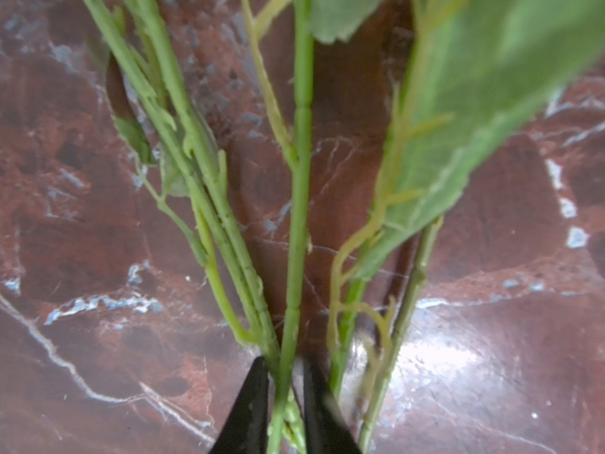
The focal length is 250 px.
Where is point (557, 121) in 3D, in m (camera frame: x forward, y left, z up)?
(0.076, -0.071, 0.028)

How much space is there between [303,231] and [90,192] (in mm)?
79

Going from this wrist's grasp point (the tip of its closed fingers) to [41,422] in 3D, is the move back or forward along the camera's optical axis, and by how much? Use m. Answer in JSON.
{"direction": "forward", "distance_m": 0.020}

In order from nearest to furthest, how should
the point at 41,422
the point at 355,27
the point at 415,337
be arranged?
the point at 355,27, the point at 415,337, the point at 41,422

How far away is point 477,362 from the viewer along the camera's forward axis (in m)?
0.094

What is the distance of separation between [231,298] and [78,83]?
86 mm

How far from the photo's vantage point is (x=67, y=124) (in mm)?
82

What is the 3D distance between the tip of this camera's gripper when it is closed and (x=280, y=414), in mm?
15

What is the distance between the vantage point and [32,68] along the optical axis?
3.11 inches

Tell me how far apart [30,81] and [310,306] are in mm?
121

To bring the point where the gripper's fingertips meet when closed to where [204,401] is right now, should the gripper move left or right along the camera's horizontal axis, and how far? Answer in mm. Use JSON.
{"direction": "left", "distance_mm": 34}

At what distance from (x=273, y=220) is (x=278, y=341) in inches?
1.72

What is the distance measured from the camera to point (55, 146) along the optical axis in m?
0.084

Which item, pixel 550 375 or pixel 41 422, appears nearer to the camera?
pixel 550 375

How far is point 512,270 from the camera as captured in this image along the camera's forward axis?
0.086 meters

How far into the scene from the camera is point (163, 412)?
0.108 m

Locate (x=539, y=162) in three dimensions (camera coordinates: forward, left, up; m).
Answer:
(0.078, -0.068, 0.018)

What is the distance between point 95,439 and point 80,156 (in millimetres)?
123

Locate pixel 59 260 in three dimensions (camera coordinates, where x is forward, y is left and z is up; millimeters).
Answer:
(94, 97, -13)

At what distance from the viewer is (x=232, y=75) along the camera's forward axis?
0.076 metres

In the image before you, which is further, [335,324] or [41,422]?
[41,422]

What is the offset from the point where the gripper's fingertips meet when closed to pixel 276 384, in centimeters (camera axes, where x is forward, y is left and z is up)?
(0.0, 0.3, -0.4)

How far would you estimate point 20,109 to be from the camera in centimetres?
8.2

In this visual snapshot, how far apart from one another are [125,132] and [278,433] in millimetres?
117

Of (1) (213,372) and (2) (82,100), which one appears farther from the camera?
(1) (213,372)

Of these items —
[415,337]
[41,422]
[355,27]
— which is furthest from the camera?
[41,422]

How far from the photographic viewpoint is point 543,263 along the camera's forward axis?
8.5 centimetres
